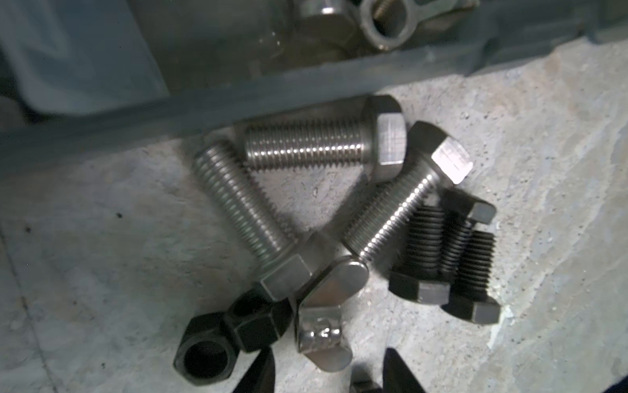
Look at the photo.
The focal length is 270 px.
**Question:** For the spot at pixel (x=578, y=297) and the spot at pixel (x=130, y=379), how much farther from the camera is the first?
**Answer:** 29 millimetres

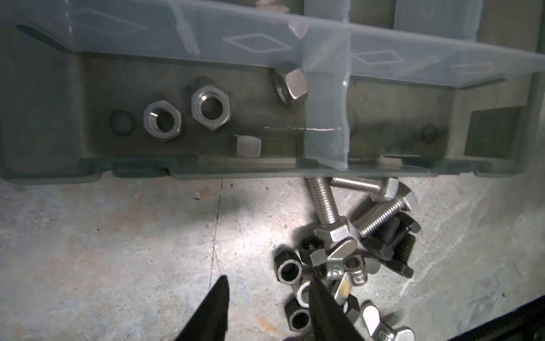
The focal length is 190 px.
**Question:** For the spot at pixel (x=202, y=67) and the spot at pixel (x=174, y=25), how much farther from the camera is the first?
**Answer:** 42 millimetres

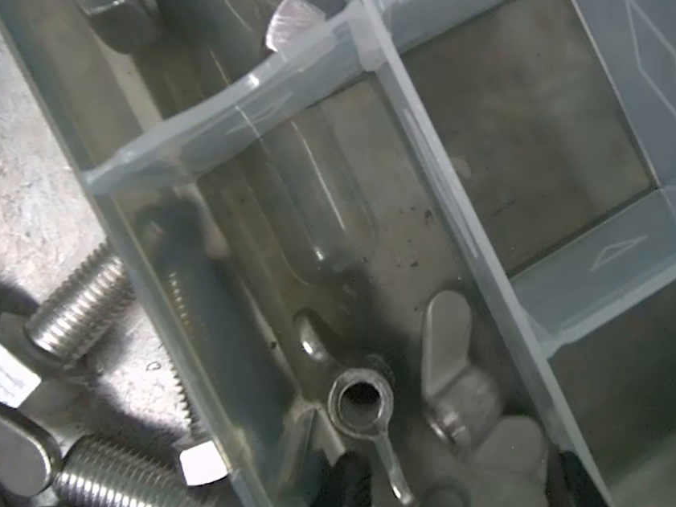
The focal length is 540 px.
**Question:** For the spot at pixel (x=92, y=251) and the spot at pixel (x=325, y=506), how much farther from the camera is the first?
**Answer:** 83 millimetres

